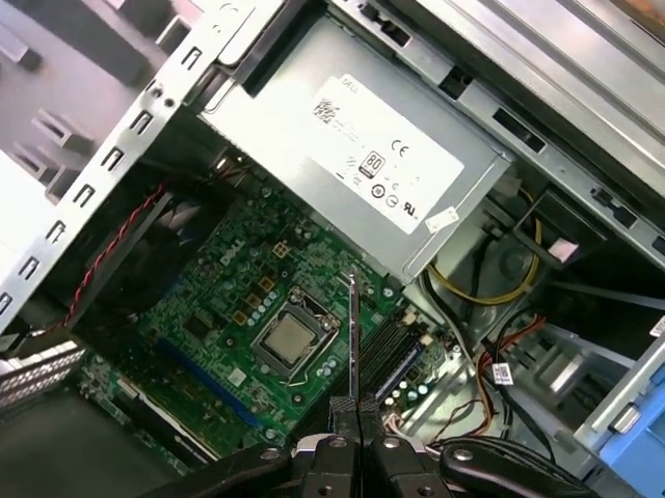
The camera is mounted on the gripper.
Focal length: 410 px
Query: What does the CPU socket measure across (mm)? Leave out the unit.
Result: 66
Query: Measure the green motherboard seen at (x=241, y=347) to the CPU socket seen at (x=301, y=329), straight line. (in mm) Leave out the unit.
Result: 55
